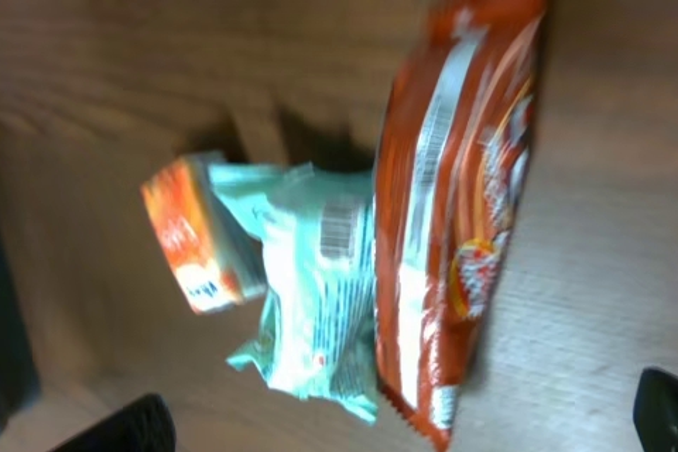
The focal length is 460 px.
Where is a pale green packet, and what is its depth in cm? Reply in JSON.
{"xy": [301, 206], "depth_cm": 17.6}
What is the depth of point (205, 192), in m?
0.213
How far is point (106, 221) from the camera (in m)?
0.314
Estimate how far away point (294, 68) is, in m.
0.203
